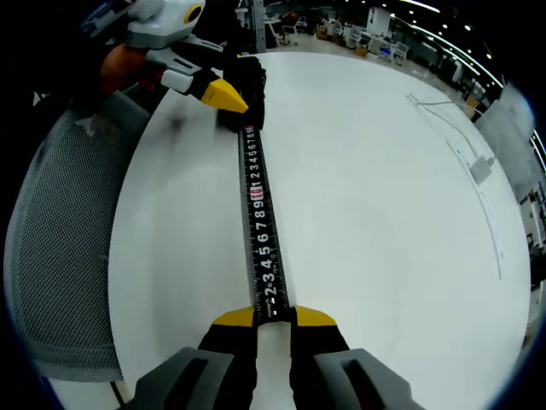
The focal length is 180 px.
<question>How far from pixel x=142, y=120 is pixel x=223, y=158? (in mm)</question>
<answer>Roughly 258 mm</answer>
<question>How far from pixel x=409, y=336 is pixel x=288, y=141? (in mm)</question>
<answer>Roughly 238 mm</answer>
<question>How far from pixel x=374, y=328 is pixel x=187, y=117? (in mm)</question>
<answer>Roughly 338 mm</answer>
